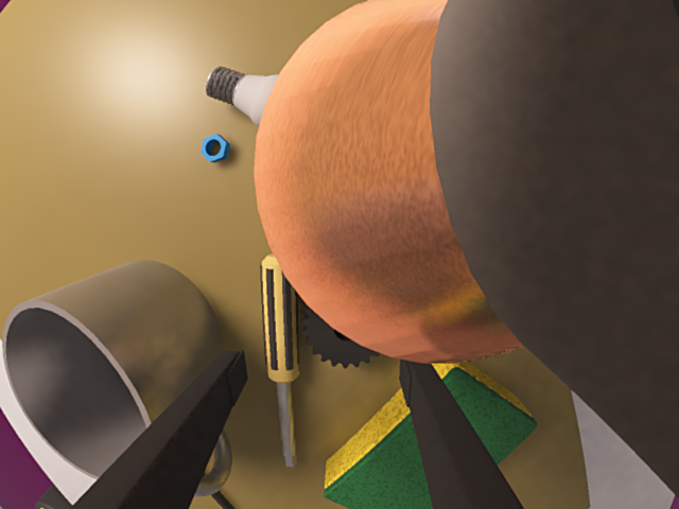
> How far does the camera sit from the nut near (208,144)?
6.3 inches
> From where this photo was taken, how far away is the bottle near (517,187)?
0.3 inches
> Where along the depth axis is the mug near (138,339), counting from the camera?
4.5 inches
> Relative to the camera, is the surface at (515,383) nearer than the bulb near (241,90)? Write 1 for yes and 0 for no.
0
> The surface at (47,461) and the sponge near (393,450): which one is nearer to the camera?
the sponge near (393,450)
